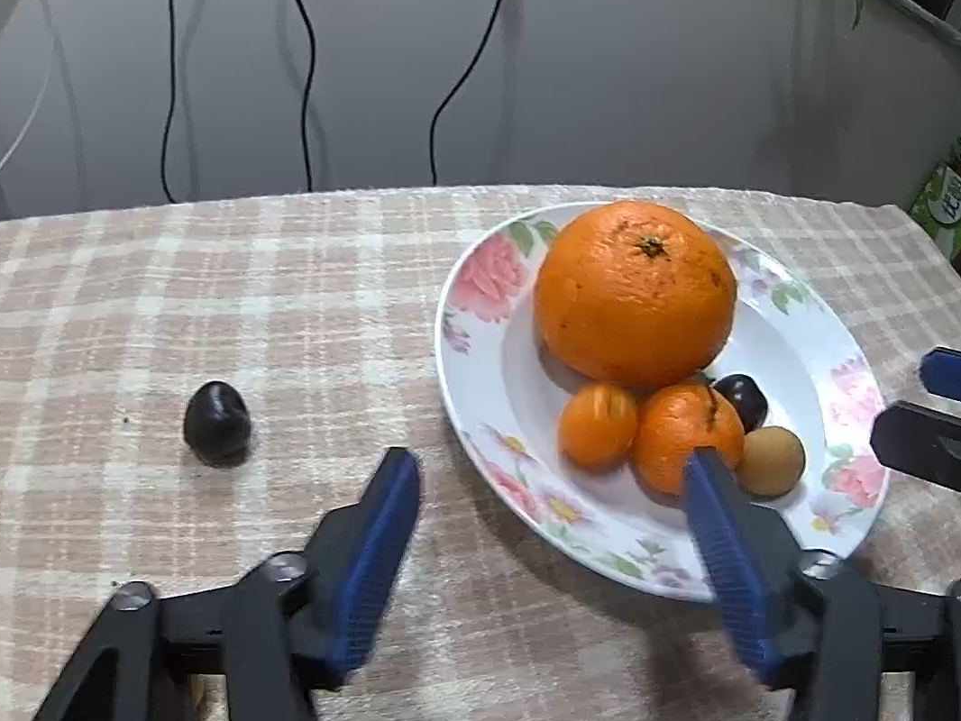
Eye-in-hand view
Query: the large orange @ (636, 291), width
[A] 7.3 inches [B] 2.7 inches [C] 4.4 inches
Result: [B]
Query: Need depth of the large orange @ (636, 291) from the camera.
[A] 11.2 inches [B] 6.8 inches [C] 4.1 inches
Result: [B]
Query: Please tell me the depth of the small brown round fruit @ (771, 466) as seen from the camera.
[A] 14.1 inches [B] 3.3 inches [C] 6.9 inches [D] 28.8 inches
Result: [C]
